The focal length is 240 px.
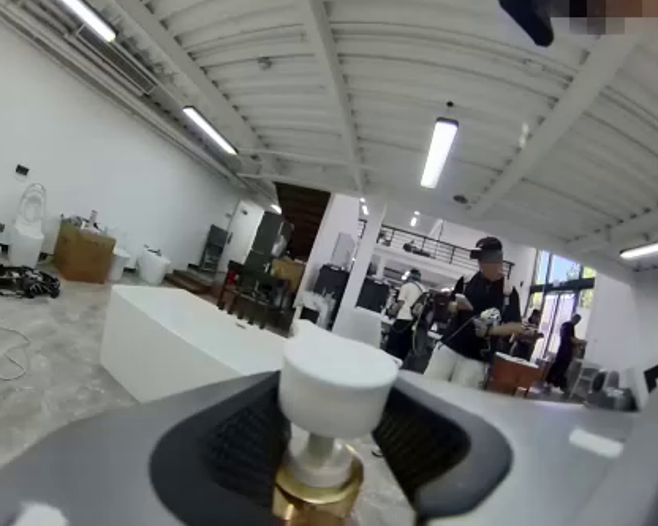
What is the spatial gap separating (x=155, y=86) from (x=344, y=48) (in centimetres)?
250.8

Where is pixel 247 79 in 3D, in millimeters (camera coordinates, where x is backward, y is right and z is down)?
(-2169, -894, -2030)

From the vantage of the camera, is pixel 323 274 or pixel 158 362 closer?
pixel 158 362

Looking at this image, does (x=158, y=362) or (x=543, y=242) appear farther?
(x=543, y=242)

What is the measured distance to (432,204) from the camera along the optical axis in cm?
368.4

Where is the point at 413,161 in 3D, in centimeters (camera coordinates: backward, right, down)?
(-282.5, 108.2, -129.2)

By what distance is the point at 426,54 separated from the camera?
1.342 metres

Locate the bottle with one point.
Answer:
(328, 409)

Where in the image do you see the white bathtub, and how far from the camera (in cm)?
(185,340), 104.3 cm

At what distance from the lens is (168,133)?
10.140 ft

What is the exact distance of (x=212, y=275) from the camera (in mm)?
5131

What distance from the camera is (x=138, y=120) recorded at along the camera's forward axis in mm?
2790

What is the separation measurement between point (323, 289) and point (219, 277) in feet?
8.749

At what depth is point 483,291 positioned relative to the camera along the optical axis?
1439 mm

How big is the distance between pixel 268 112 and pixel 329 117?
0.859 m

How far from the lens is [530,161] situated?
174.7cm

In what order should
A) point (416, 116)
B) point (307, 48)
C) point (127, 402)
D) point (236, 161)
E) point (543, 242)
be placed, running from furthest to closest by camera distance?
point (236, 161) > point (543, 242) > point (416, 116) > point (307, 48) > point (127, 402)

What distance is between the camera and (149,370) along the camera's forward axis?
1100 millimetres

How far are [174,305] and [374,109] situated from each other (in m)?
2.517
